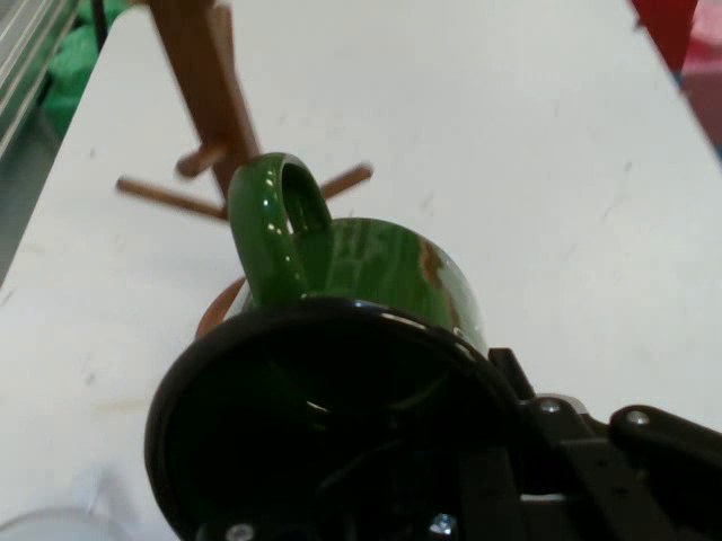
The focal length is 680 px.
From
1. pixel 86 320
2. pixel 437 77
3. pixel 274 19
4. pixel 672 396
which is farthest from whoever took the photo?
pixel 274 19

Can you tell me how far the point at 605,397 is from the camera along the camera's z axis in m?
0.430

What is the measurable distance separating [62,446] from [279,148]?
32.6 cm

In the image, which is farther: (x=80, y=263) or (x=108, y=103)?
(x=108, y=103)

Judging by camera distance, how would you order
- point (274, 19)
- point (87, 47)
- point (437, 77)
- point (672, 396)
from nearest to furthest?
point (672, 396)
point (437, 77)
point (274, 19)
point (87, 47)

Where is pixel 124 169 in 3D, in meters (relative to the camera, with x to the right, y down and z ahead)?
(-0.229, -0.098, 0.666)

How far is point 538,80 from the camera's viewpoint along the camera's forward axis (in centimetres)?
66.1

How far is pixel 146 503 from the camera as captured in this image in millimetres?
431

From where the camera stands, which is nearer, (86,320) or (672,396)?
(672,396)

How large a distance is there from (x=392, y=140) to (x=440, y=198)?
3.75 inches

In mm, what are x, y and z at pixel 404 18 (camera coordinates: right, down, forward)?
(49, -286, 777)

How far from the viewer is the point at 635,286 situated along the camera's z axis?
0.482 meters

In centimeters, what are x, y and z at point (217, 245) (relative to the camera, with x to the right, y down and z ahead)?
(-12.1, -2.1, 57.6)

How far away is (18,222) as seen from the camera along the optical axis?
0.856m

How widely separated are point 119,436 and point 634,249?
15.29 inches

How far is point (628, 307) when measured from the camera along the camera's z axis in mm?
472

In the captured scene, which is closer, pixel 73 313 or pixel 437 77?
pixel 73 313

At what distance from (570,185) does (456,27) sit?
28.0 cm

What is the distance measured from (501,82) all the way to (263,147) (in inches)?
9.43

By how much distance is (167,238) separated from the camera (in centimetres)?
59.2

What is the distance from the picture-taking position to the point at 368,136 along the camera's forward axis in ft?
2.109

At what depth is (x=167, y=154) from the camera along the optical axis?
2.206 feet

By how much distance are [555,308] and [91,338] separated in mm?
347
